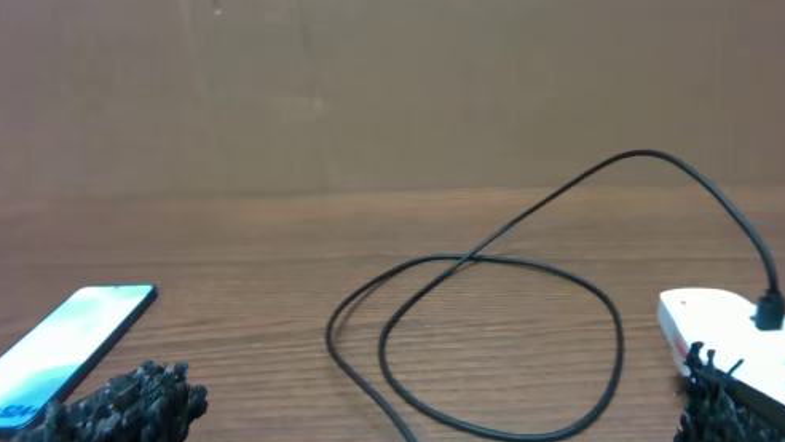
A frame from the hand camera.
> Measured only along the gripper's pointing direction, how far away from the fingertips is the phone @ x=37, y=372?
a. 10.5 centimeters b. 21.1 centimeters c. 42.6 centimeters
b. 21.1 centimeters
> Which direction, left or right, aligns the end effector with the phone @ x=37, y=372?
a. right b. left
b. left
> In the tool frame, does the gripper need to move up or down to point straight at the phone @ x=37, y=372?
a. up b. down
b. down
